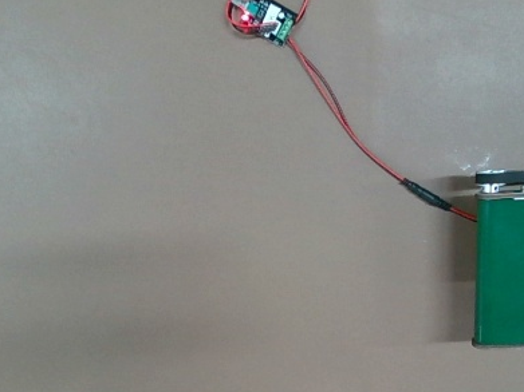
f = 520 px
What gripper opening do I need for the small circuit board at 274,16? Reply in plain English. Roughly 35 mm.
how long is the thing, the small circuit board at 274,16
Reply in plain English. Best guess, 50 mm.
